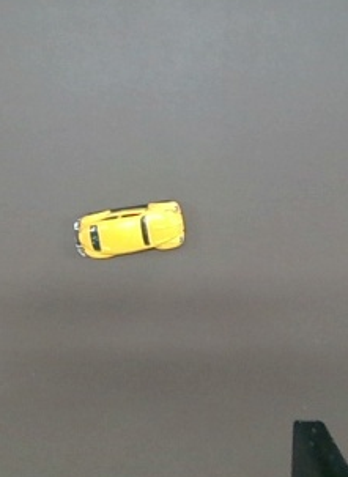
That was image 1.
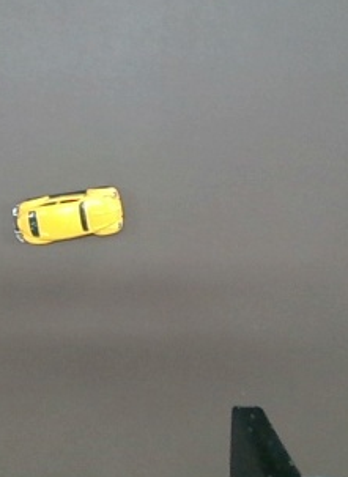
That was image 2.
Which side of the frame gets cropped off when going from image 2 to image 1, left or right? right
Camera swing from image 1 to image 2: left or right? right
